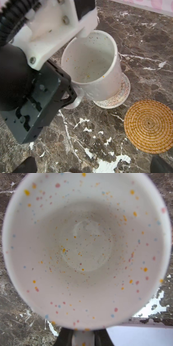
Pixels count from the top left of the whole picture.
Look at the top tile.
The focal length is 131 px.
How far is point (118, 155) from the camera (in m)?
0.27
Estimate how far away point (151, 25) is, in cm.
40.3
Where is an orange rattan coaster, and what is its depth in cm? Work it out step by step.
Position in the image: (152, 126)
Endpoints: (133, 144), (170, 108)
Apparent size = sqrt((170 - 133)^2 + (144 - 108)^2) = 52 px
True size ≈ 10.7 cm
Depth = focal length * true size / apparent size = 131 * 10.7 / 52 = 27.0 cm
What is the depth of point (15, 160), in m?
0.34
